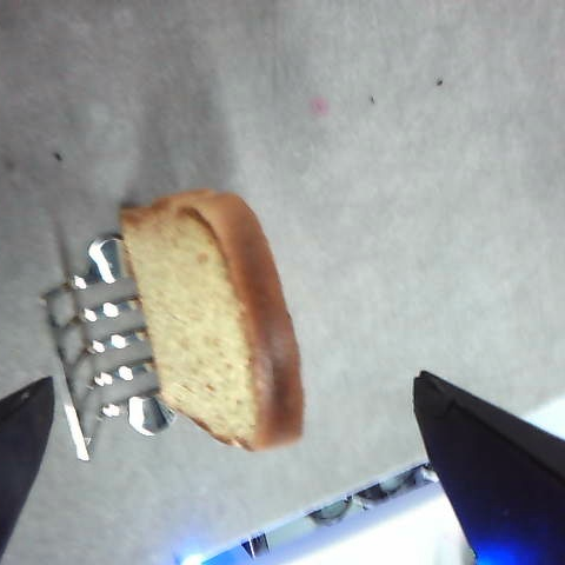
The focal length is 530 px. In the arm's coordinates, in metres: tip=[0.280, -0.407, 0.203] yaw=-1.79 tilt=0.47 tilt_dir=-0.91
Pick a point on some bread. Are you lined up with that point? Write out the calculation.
Bread: at (199, 256)
Spot straight below the gripper: (138, 328)
Offset right in the image ≈ 0.009 m
Offset up in the image ≈ 0.037 m
Image right, in the arm's axes = (cos(yaw), sin(yaw)) = (cos(-1.79), sin(-1.79)) = (-0.217, -0.976)
Image up, in the arm's axes = (-sin(yaw), cos(yaw)) = (0.976, -0.217)
Move = offset right × image right + offset up × image up = 0.009 × (-0.217, -0.976) + 0.037 × (0.976, -0.217) = (0.034, -0.017) m
Target = tip + move = (0.280, -0.407) + (0.034, -0.017) = (0.314, -0.424) m
Distance to move = √(0.034² + (-0.017)²) = 0.038 m
Lined up (within 0.02 m)? 0.038 ≥ 0.02, so no
